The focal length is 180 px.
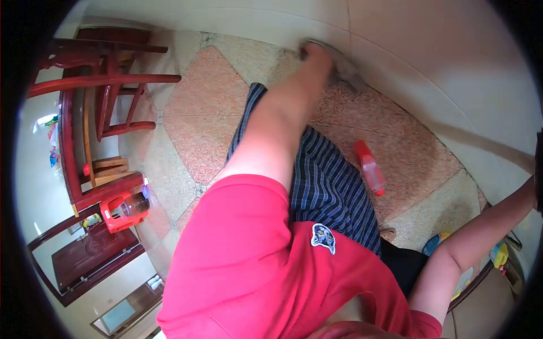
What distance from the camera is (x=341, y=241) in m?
0.214

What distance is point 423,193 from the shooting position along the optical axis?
482mm

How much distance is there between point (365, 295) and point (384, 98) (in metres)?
0.546

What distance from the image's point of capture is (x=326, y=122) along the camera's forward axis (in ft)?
1.834

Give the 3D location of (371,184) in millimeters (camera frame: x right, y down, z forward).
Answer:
(167, 24, 299)

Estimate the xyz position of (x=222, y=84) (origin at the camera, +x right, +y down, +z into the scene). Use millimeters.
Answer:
(-259, -376, 655)

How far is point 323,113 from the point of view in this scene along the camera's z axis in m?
0.555

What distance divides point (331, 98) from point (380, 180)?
13.80 inches

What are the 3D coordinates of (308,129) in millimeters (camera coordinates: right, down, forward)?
(54, -87, 351)

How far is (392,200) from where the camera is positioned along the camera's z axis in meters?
0.535

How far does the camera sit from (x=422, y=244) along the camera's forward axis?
516 millimetres

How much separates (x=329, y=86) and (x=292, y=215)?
0.424 metres

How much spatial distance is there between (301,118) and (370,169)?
6.20 inches

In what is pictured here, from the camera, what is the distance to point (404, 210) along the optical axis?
20.70 inches

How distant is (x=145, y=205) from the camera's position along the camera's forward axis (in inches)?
48.31

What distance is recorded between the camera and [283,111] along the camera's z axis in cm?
22.9
